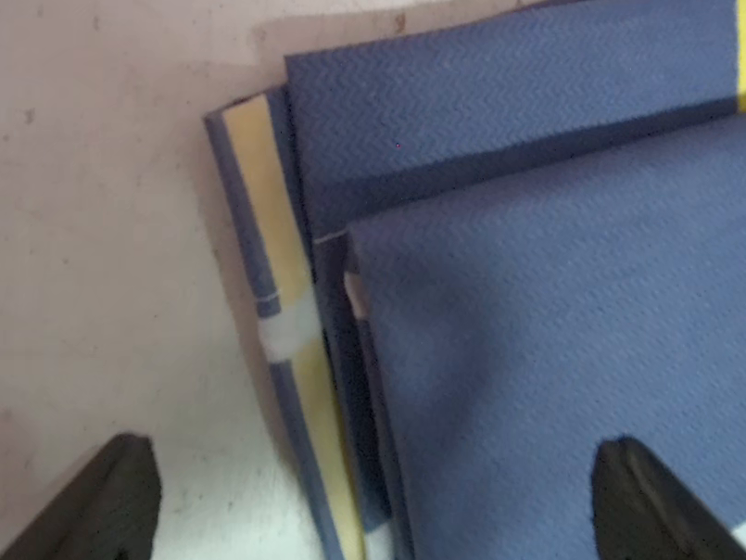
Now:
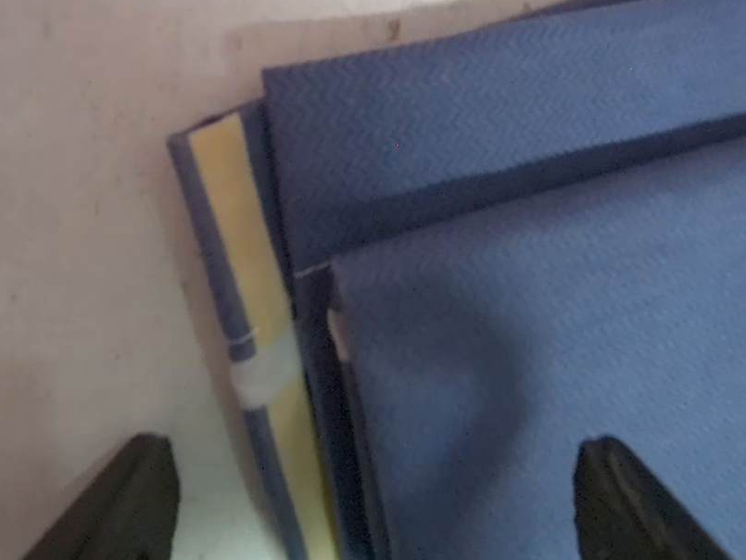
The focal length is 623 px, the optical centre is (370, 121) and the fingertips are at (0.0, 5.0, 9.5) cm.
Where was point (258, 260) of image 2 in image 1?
[282, 227]
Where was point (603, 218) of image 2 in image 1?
[591, 190]
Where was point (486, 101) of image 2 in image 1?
[484, 85]
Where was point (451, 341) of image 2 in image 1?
[456, 300]
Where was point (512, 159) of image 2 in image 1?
[508, 139]
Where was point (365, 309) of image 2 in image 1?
[378, 267]
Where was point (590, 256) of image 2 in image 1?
[580, 224]
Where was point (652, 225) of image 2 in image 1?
[636, 197]
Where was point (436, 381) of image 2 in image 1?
[443, 335]
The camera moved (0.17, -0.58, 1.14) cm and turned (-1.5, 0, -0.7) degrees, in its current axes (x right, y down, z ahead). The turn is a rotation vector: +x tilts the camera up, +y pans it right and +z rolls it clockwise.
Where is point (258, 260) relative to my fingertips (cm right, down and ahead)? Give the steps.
Match in image 1: (282, 227)
Lens distortion: small
Without the rotation = (282, 227) rotated by (1.5, 0, 0.7) degrees = (281, 209)
Shift in y = 209 - 260 = -51 px
Pixels from centre = 209 - 121 = 88 px
Depth = (focal length × move down - pixels from centre × move ahead) / shift = (623 × (-0.58) - 88 × 1.14) / (-51) = (-361.34 - 100.32) / (-51) = -461.66 / (-51) = 9.1 cm
Right of the camera = (x - centre x) × depth / focal length = (258 - 370) × 9.1 / 623 = -1.6 cm
Down from the camera = (y - centre y) × depth / focal length = (260 - 121) × 9.1 / 623 = 2.0 cm
Offset = (right, down, depth) - fingertips = (-1.6, 2.0, 9.1) - (0.0, 5.0, 9.5) = (-1.6, -3.0, -0.4) cm
If I closed now, would that point be between the fingertips? no
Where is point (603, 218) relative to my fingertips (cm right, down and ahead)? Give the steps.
Match in image 1: (591, 190)
Lens distortion: small
Without the rotation = (591, 190) rotated by (1.5, 0, 0.7) degrees = (590, 176)
Shift in y = 176 - 218 = -42 px
Pixels from centre = 176 - 121 = 55 px
Depth = (focal length × move down - pixels from centre × move ahead) / shift = (623 × (-0.58) - 55 × 1.14) / (-42) = (-361.34 - 62.7) / (-42) = -424.04 / (-42) = 10.1 cm
Right of the camera = (x - centre x) × depth / focal length = (603 - 370) × 10.1 / 623 = 3.8 cm
Down from the camera = (y - centre y) × depth / focal length = (218 - 121) × 10.1 / 623 = 1.6 cm
Offset = (right, down, depth) - fingertips = (3.8, 1.6, 10.1) - (0.0, 5.0, 9.5) = (3.8, -3.4, 0.6) cm
If I closed now, would that point be between the fingertips? no
